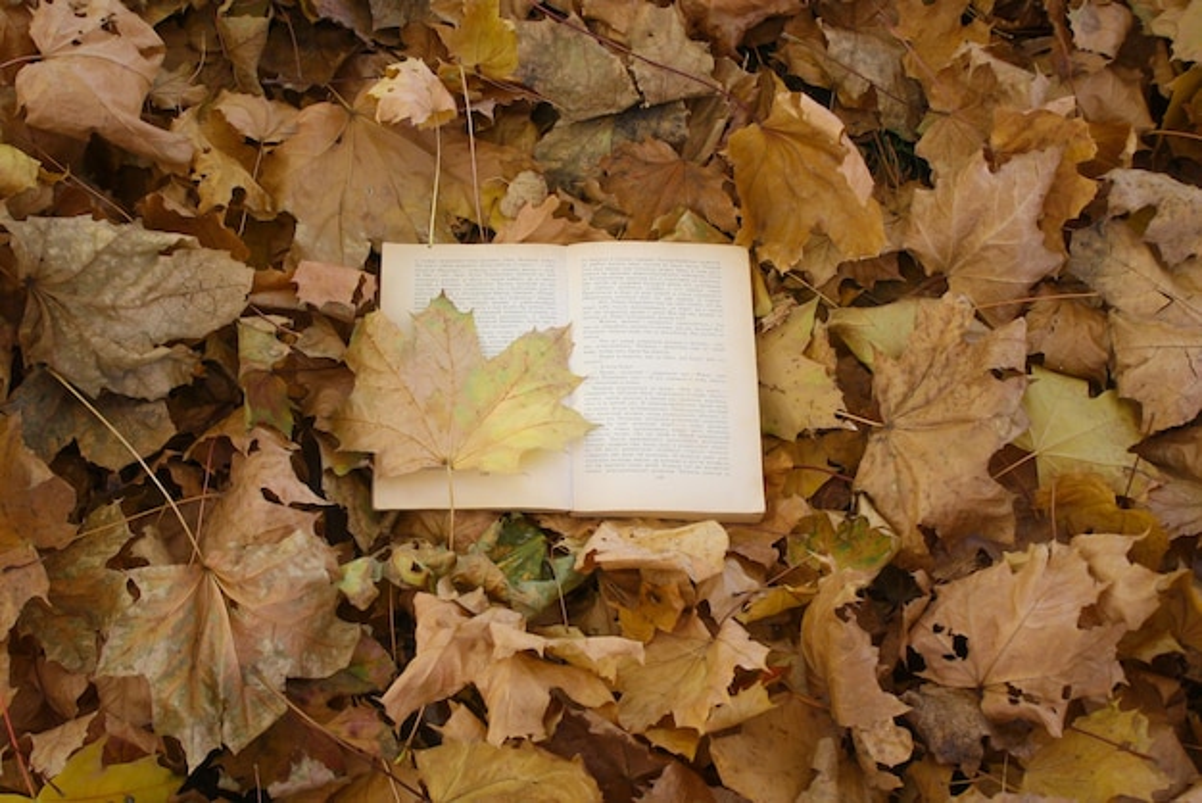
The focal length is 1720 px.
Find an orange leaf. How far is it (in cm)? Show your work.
Location: (803, 185)
Edges: (772, 102), (845, 258)
Apparent size = sqrt((845 - 772)^2 + (258 - 102)^2) = 172 px
True size: about 11.5 cm
Distance = focal length * true size / apparent size = 1720 * 11.5 / 172 = 115.0 cm
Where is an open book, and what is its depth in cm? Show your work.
Location: (625, 365)
Edges: (383, 281), (759, 435)
Apparent size = sqrt((759 - 383)^2 + (435 - 281)^2) = 406 px
True size: about 27.6 cm
Distance = focal length * true size / apparent size = 1720 * 27.6 / 406 = 116.9 cm
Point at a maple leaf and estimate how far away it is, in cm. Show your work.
Location: (235, 615)
Edges: (177, 738), (288, 450)
Apparent size = sqrt((288 - 177)^2 + (738 - 450)^2) = 309 px
True size: about 18.7 cm
Distance = focal length * true size / apparent size = 1720 * 18.7 / 309 = 104.1 cm
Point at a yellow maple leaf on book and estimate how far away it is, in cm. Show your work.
Location: (456, 394)
Edges: (352, 392), (592, 425)
Apparent size = sqrt((592 - 352)^2 + (425 - 392)^2) = 242 px
True size: about 15.7 cm
Distance = focal length * true size / apparent size = 1720 * 15.7 / 242 = 111.6 cm
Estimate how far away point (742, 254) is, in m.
1.194
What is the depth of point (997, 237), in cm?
117.7
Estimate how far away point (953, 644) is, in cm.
108.5
